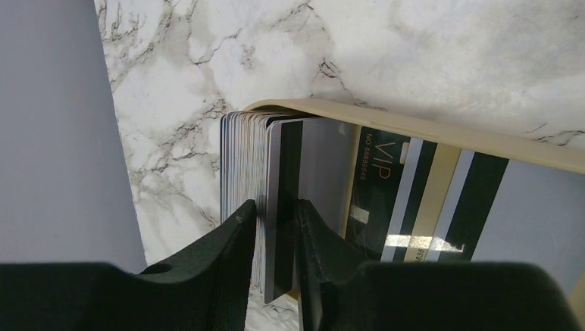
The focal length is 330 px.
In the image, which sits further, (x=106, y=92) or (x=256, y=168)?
(x=106, y=92)

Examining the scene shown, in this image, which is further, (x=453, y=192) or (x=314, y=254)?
(x=453, y=192)

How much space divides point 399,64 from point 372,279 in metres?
0.146

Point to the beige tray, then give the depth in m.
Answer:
(422, 127), 0.137 m

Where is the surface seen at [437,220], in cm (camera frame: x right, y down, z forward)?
(6.8, 2.6, 15.2)

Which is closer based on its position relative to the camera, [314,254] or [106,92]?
[314,254]

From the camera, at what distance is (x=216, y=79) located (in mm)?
235

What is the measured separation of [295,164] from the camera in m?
0.139

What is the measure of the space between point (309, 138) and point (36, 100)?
31.1cm

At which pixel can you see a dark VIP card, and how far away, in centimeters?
(392, 199), 16.3 centimeters

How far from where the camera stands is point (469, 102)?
14.4 cm

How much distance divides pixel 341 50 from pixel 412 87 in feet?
0.142

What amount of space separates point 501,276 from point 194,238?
0.939 feet

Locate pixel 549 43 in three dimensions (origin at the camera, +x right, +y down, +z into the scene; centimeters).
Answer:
(9.8, -4.6, 12.4)

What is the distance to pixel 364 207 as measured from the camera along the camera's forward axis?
174 mm

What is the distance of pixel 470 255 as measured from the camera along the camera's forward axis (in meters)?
0.148

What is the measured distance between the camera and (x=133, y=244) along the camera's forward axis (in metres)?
0.385

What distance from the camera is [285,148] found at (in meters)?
0.133

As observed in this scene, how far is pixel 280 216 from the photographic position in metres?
0.139
